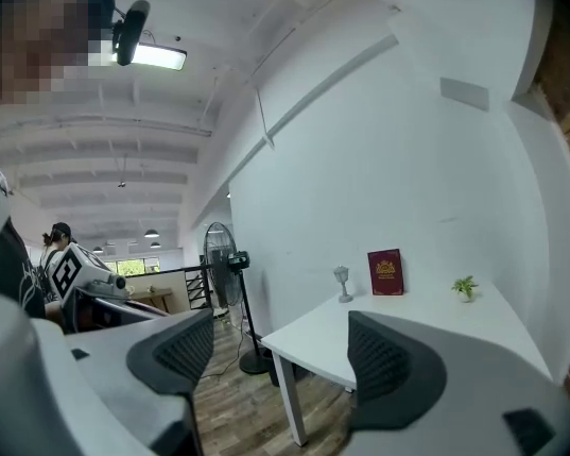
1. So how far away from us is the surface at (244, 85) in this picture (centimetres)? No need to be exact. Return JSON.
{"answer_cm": 170}
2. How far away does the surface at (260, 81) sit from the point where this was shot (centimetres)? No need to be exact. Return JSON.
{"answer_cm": 143}
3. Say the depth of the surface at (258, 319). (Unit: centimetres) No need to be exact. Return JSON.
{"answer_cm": 169}
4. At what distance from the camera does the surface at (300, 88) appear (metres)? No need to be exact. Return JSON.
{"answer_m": 1.03}
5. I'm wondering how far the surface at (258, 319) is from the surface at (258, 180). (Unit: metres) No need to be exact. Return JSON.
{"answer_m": 1.55}
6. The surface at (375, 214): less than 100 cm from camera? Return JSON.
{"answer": true}
